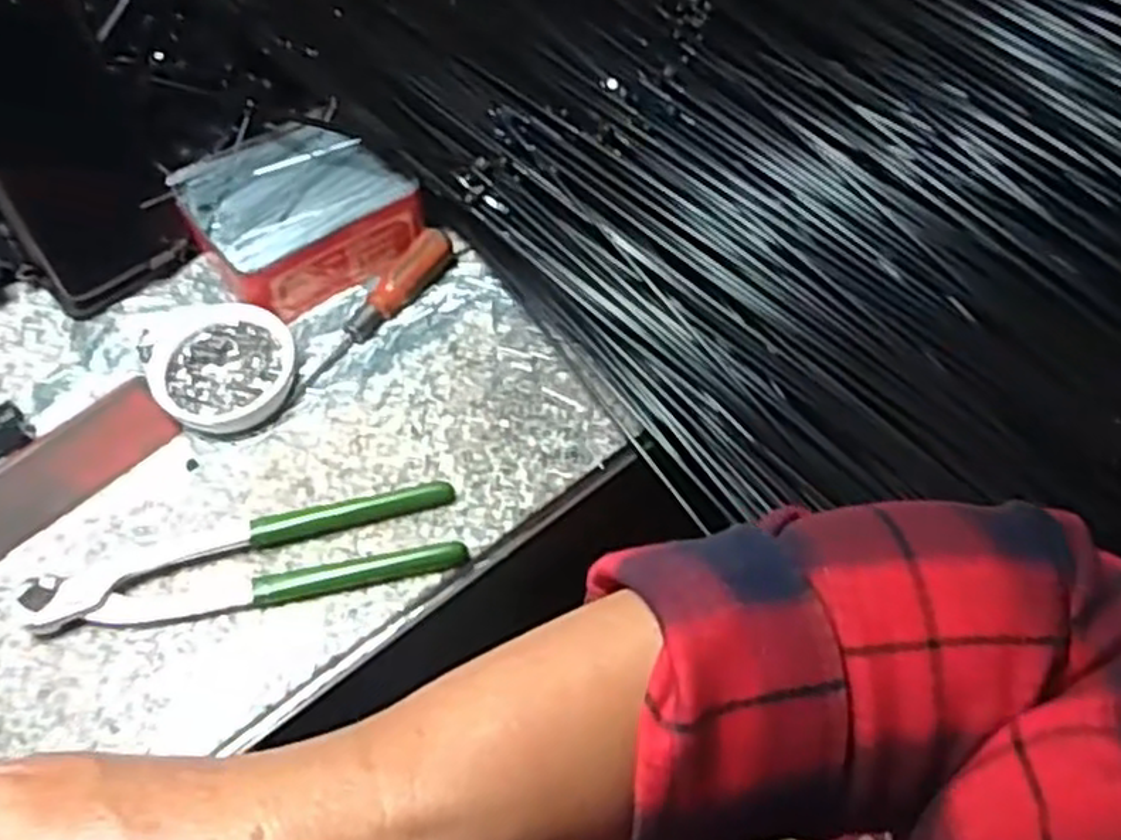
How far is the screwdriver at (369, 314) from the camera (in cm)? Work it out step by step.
Edges: (450, 235), (298, 396)
Real size across the line of sight ~ 12.4 cm
Size in the image = sqrt((450 - 298)**2 + (396 - 235)**2) = 221 px
Focal length ~ 940 px
Depth = focal length * real size / size in the image = 940 * 12.4 / 221 = 52.7 cm
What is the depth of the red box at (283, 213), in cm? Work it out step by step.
Edges: (221, 278), (412, 183)
Real size across the line of sight ~ 12.6 cm
Size in the image = sqrt((412 - 221)**2 + (278 - 183)**2) = 213 px
Depth = focal length * real size / size in the image = 940 * 12.6 / 213 = 55.6 cm
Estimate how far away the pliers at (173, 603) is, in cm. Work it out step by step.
Edges: (19, 595), (448, 507)
Real size across the line of sight ~ 20.7 cm
Size in the image = sqrt((448 - 19)**2 + (595 - 507)**2) = 438 px
Depth = focal length * real size / size in the image = 940 * 20.7 / 438 = 44.4 cm
